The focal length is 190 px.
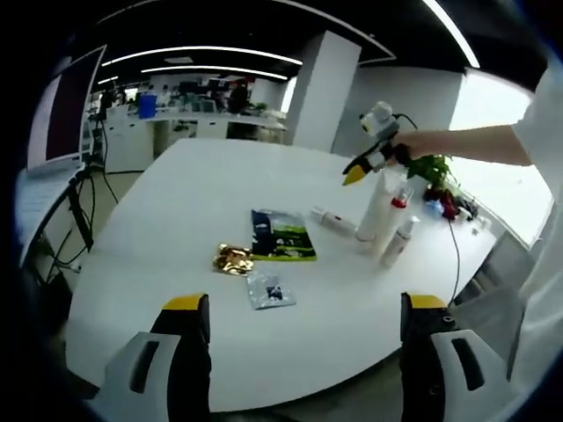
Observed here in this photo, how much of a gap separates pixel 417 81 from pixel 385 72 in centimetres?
69.2

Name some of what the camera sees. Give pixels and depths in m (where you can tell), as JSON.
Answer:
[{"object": "red-capped bottle", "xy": [393, 218], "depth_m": 0.350}, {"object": "fallen bottle", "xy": [332, 220], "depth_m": 0.424}, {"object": "potted plant", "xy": [431, 167], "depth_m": 0.816}, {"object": "tall white tube", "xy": [376, 207], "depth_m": 0.328}, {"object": "gold foil packet", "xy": [232, 258], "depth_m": 0.285}, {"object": "small clear packet", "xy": [266, 288]}]

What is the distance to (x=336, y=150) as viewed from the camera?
352.9 cm

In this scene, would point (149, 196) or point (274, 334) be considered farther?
point (149, 196)

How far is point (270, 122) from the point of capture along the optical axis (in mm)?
2554

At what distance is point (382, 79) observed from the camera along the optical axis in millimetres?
2363

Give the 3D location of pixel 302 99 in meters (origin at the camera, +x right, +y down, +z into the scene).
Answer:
(0.037, -1.749, 2.398)

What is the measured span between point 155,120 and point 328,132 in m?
2.630

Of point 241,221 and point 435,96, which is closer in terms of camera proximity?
point 241,221

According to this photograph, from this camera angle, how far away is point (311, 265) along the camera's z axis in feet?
1.045

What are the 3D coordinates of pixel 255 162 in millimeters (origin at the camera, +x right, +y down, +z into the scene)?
(-179, -222, 722)

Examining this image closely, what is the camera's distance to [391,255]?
1.126 ft

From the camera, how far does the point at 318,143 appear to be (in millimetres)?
2881

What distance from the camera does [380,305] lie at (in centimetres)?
26.9

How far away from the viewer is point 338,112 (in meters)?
2.638

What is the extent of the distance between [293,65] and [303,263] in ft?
18.720

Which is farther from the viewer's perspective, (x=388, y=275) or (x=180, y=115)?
(x=180, y=115)

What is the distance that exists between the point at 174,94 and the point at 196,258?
5.432m
